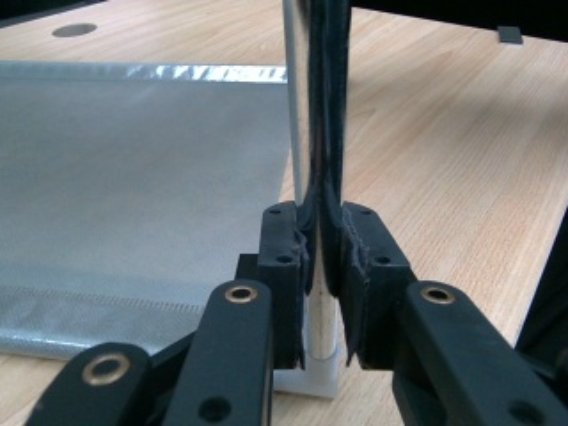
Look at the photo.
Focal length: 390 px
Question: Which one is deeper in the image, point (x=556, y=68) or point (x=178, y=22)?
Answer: point (x=178, y=22)

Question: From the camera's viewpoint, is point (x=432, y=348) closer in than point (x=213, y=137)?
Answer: yes

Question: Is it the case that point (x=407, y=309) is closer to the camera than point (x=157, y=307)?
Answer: yes

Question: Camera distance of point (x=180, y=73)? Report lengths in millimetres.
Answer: 343 mm

